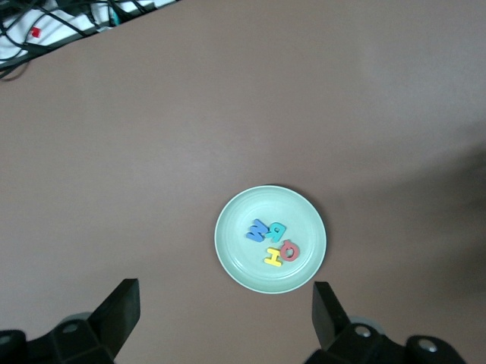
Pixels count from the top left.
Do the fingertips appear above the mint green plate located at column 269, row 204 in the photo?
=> No.
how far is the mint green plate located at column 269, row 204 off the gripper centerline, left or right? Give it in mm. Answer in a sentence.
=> The off-center distance of the mint green plate from the gripper centerline is 53 mm right.
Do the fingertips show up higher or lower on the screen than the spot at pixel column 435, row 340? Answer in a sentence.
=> In the picture, the fingertips appear higher than the spot at pixel column 435, row 340.
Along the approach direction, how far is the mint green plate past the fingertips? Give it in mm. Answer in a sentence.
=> The axial distance from the jaws to the mint green plate is 377 mm.
